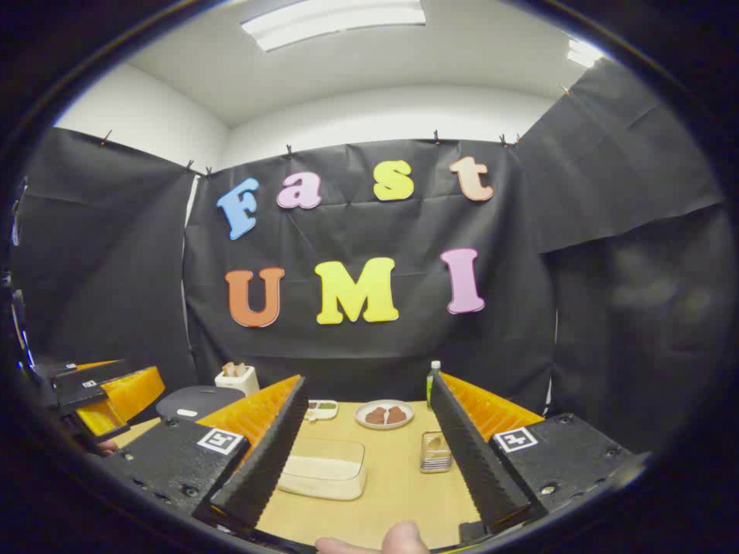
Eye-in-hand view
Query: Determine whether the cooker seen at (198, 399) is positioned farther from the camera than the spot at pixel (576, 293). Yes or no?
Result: No
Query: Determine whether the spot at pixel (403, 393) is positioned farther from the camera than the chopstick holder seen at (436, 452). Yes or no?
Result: Yes
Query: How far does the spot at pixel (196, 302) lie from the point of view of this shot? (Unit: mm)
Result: 1006
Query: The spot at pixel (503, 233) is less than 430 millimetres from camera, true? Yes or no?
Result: No
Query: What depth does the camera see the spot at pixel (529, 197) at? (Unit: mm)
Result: 999
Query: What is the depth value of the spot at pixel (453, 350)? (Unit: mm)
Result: 959
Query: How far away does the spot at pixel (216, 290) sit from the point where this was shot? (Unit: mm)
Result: 1037
